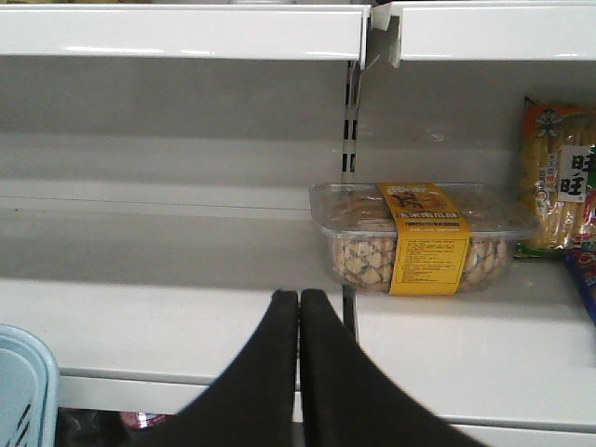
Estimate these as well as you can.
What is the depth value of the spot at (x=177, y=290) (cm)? I'd estimate 53.1 cm.
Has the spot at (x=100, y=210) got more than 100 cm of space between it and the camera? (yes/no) No
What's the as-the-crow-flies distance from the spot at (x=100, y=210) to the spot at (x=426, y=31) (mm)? Close to 630 mm.
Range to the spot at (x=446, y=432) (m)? 0.061 m or so.
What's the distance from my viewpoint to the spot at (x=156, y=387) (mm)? Estimated at 399 mm.
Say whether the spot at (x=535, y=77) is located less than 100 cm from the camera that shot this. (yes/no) Yes
